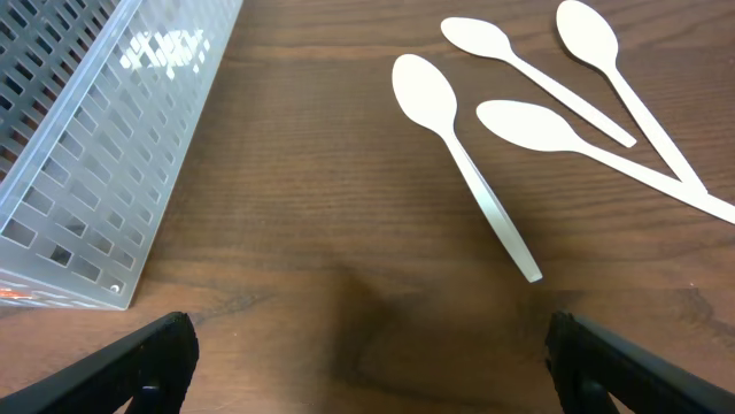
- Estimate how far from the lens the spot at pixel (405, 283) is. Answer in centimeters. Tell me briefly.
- In this image, the depth of the spot at pixel (405, 283) is roughly 19.3 centimeters.
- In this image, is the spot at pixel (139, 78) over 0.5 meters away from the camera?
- nope
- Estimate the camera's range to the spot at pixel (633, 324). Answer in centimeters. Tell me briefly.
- The distance between the lens and the spot at pixel (633, 324) is 17.4 centimeters.
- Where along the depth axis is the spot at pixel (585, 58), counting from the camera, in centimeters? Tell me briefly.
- The depth of the spot at pixel (585, 58) is 26.7 centimeters.
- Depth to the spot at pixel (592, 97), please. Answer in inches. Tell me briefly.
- Along the camera's viewing axis, the spot at pixel (592, 97) is 9.8 inches out.
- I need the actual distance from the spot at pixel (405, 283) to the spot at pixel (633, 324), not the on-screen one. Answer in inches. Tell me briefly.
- The distance from the spot at pixel (405, 283) to the spot at pixel (633, 324) is 4.3 inches.
